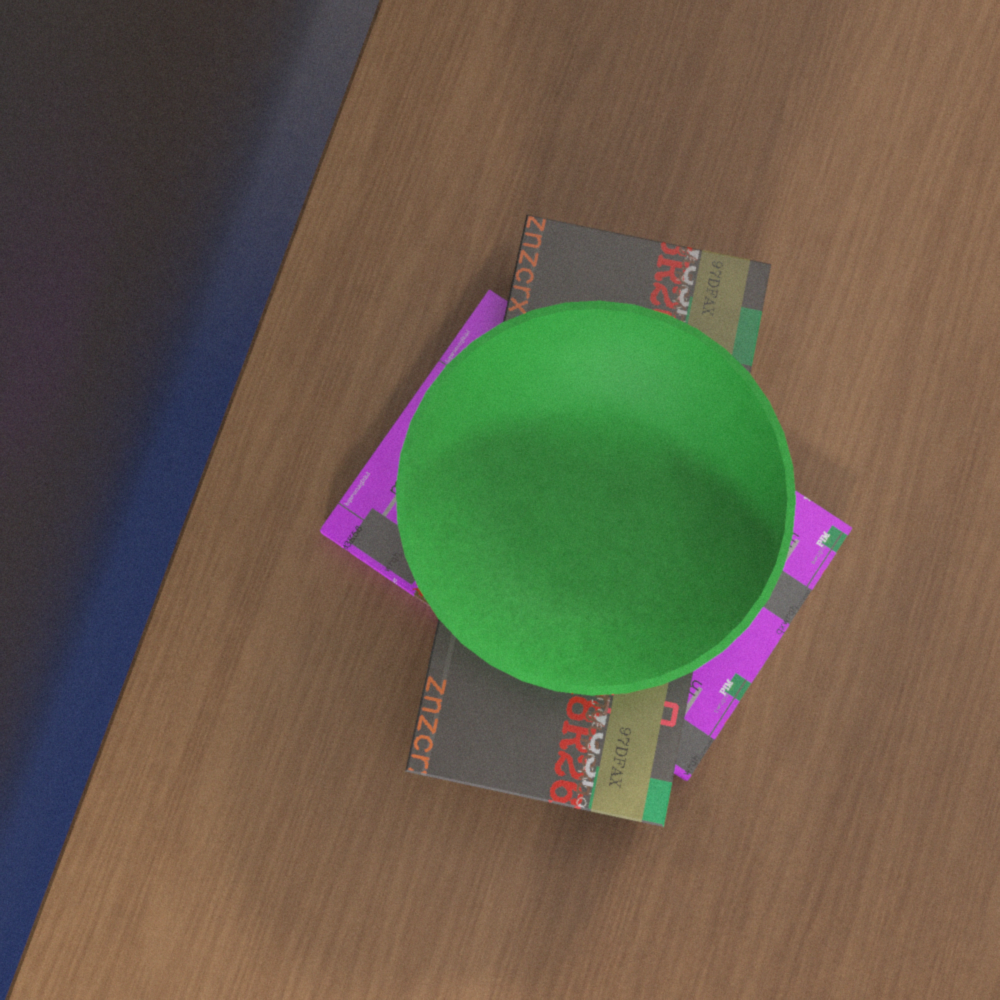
Hey, how wide's the bowl in cm? Round it. Number only.
14
What is the depth value of the bowl in cm? Round it. Number only.
61
